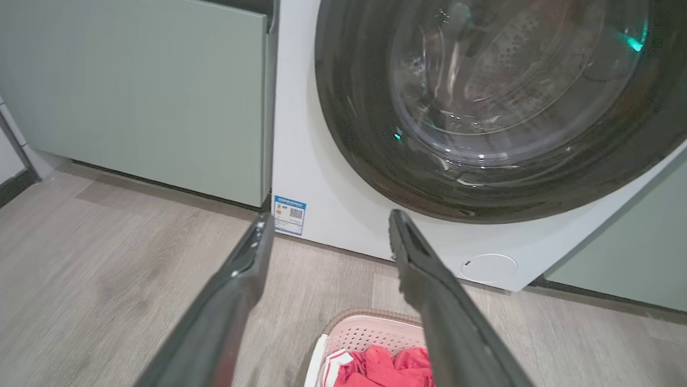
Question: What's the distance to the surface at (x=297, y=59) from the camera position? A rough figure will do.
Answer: I'd estimate 41 centimetres.

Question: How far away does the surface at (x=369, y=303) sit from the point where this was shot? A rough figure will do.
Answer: I'd say 62 centimetres.

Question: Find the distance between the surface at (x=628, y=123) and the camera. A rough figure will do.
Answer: The depth is 36 centimetres.

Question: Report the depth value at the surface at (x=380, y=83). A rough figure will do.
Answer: Close to 41 centimetres.

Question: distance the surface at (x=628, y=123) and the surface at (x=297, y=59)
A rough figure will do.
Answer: About 45 centimetres, straight-line.

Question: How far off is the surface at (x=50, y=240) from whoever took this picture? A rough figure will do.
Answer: About 60 centimetres.

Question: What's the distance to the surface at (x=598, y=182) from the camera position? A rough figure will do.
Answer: About 41 centimetres from the camera.

